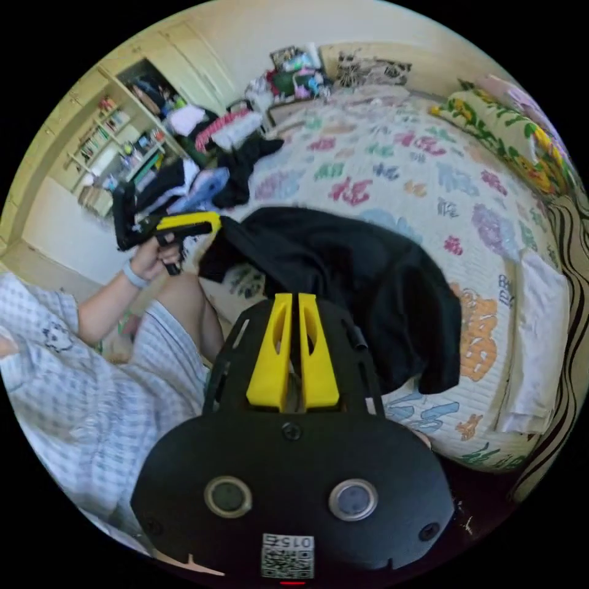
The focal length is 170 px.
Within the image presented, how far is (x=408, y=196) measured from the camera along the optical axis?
1.145ft

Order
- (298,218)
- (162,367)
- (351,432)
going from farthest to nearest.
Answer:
1. (298,218)
2. (162,367)
3. (351,432)

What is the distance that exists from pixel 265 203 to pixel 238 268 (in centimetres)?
24.6

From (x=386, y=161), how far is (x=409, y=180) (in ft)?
0.397

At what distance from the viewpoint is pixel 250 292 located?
0.423 meters

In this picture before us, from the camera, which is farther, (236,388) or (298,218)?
(298,218)

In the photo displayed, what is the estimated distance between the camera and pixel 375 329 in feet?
0.814

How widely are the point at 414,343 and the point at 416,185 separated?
0.436 metres

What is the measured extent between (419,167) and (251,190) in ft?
1.991

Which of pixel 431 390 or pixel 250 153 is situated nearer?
pixel 431 390

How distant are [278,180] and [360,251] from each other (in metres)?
0.453

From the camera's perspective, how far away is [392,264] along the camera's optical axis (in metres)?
0.298

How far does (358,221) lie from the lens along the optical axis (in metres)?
0.347

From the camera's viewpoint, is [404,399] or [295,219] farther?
[295,219]

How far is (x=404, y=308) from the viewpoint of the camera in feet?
0.791

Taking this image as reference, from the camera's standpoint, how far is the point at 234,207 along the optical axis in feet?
1.883

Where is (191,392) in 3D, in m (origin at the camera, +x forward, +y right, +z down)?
(0.279, -0.209, 0.186)

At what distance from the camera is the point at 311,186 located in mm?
473

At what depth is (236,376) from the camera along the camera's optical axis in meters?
0.066

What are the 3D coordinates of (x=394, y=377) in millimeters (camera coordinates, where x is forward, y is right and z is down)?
(214, 145, 114)

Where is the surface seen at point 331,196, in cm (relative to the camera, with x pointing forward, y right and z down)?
(43.2, 10.0, -29.1)

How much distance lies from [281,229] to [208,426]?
42.4cm

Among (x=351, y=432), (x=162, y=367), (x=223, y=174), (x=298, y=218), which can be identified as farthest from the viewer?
(x=223, y=174)
